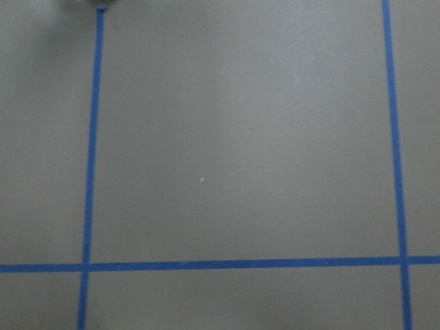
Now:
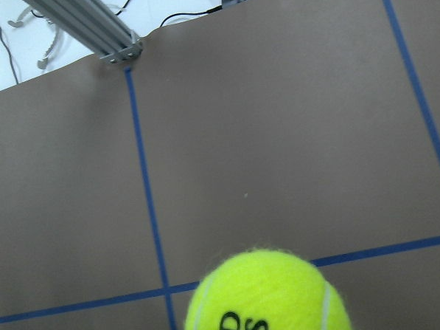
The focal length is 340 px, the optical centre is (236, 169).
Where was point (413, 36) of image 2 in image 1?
[362, 82]
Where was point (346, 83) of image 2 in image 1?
[288, 107]
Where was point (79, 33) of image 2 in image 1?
out of view
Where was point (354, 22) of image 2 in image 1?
[313, 48]
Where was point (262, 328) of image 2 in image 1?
out of view
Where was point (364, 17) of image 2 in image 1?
[323, 47]
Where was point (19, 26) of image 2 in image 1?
out of view
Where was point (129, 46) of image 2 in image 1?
out of view
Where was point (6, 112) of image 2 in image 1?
out of view
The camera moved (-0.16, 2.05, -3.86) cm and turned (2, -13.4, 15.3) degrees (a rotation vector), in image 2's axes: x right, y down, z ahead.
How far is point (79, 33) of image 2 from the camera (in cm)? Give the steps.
Match in image 1: out of view, so can't triangulate
Depth: about 48.8 cm
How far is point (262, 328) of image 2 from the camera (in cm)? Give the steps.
Match in image 1: out of view, so can't triangulate
Depth: about 12.3 cm
